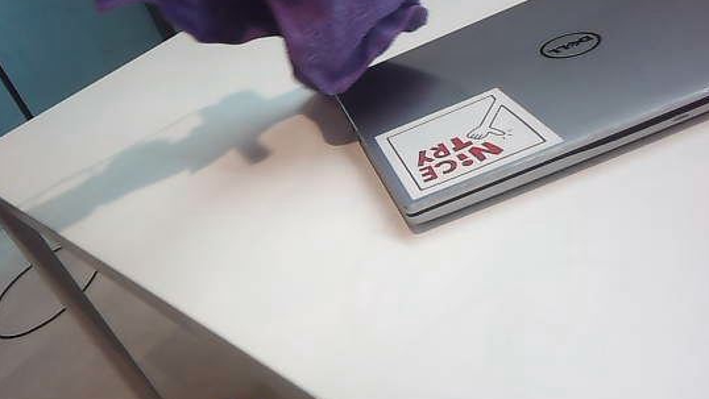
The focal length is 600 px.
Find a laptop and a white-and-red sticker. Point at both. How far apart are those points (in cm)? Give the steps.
Laptop: pixel (601, 62), depth ≈ 40.0 cm
White-and-red sticker: pixel (484, 132), depth ≈ 38.3 cm
Offset in the image plane ≈ 9.6 cm
Depth offset = 40.0 - 38.3 = 1.7 cm
Straight-line distance = sqrt(offset in the image plane^2 + depth offset^2) = sqrt(9.6^2 + 1.7^2) = 9.7 cm
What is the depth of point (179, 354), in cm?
145.6
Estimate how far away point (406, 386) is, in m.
0.27
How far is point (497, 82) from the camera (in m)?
0.43
